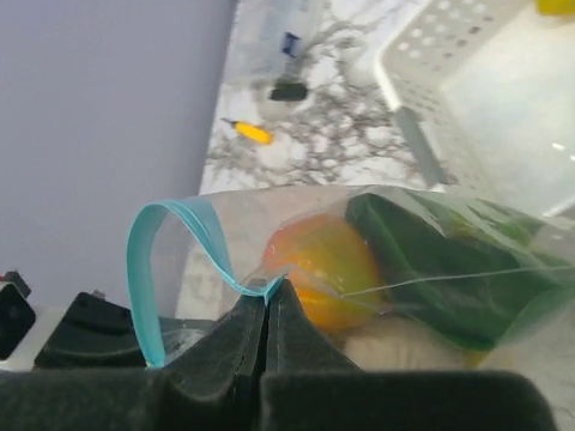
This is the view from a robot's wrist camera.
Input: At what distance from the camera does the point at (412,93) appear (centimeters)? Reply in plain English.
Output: Along the camera's viewing axis, the point at (412,93) is 40.5 centimeters out.
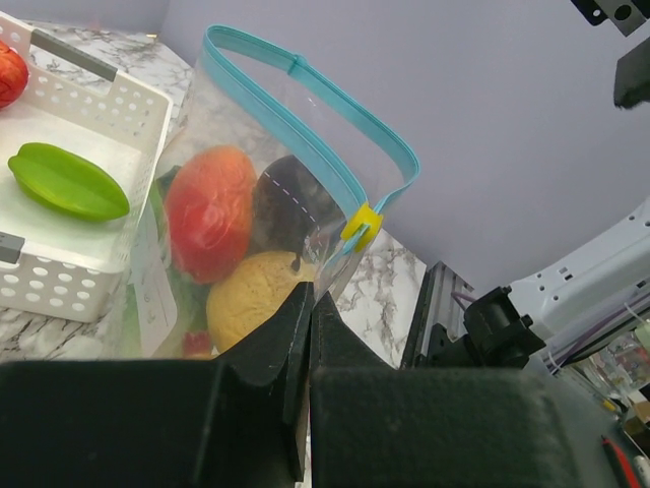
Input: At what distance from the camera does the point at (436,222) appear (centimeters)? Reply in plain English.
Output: Along the camera's viewing axis, the point at (436,222) is 78.3 centimeters out.
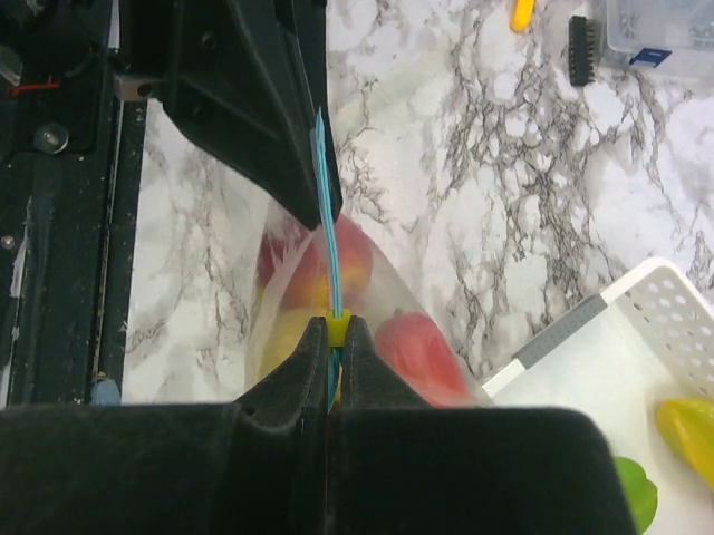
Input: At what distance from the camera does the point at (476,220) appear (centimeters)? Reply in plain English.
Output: Along the camera's viewing axis, the point at (476,220) is 41.4 centimeters out.
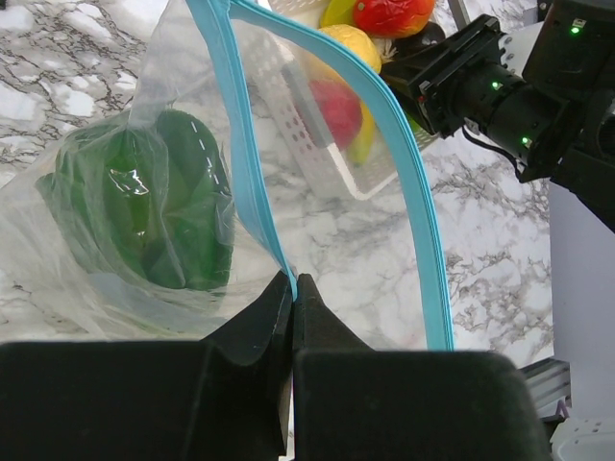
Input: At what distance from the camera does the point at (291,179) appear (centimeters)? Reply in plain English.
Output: Along the camera's viewing axis, the point at (291,179) is 42.0 centimeters out.
